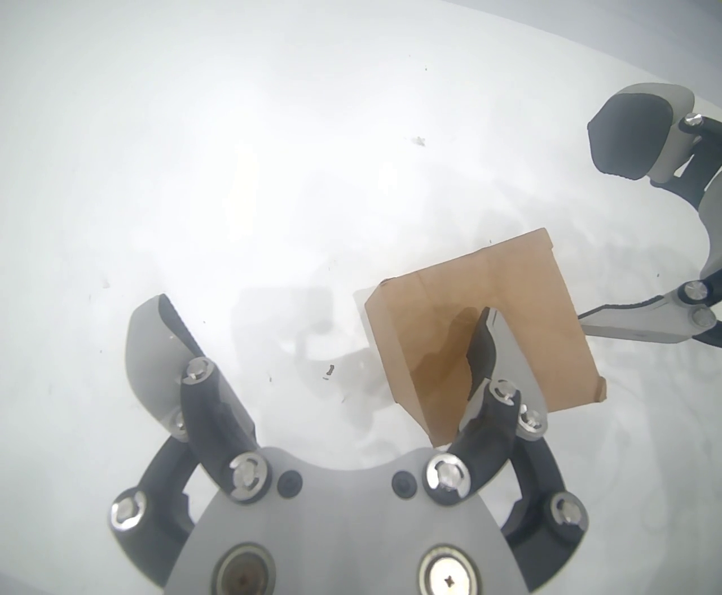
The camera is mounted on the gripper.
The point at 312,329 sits 202mm from the camera.
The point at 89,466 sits 174mm from the camera.
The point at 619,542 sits 191mm from the camera.
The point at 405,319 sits 129mm from the camera.
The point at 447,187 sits 227mm from the camera.
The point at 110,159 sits 210mm from the camera.
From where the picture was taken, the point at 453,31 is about 254mm away.
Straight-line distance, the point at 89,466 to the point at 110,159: 237mm.
